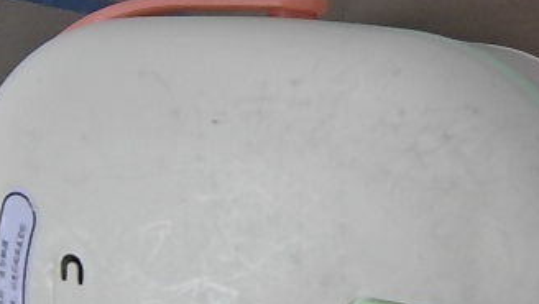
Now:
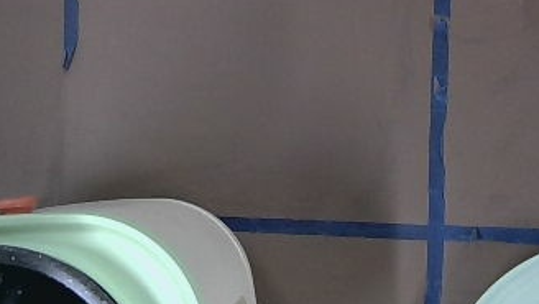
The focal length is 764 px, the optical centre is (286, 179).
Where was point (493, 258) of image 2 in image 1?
out of view
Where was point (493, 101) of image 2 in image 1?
out of view
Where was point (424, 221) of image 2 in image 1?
out of view
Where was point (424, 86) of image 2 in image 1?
out of view
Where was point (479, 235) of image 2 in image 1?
out of view
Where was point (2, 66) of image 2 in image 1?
out of view
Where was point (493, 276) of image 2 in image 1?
out of view
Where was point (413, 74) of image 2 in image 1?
out of view
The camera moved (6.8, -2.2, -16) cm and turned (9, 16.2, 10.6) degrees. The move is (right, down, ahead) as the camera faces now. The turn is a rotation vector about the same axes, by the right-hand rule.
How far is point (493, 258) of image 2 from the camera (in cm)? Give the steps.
Match in image 1: out of view, so can't triangulate
Estimated depth ≈ 48.0 cm
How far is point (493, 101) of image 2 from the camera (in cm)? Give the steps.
Match in image 1: out of view, so can't triangulate
Estimated depth ≈ 47.6 cm
